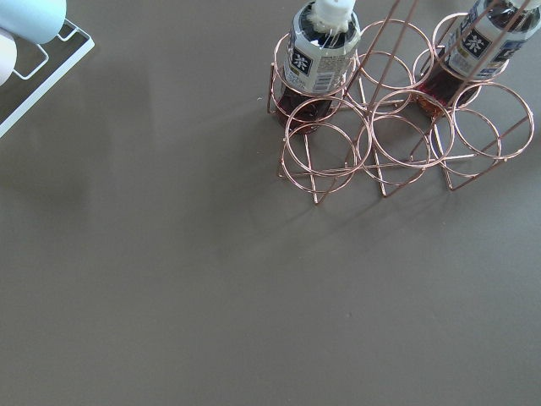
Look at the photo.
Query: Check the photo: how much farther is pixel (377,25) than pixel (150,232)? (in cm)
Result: 9.9 cm
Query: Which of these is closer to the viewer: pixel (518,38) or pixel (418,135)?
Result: Pixel (518,38)
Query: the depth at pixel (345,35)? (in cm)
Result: 33.9 cm
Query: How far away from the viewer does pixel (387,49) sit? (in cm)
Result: 55.9 cm
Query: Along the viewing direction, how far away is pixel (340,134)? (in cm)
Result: 51.7 cm
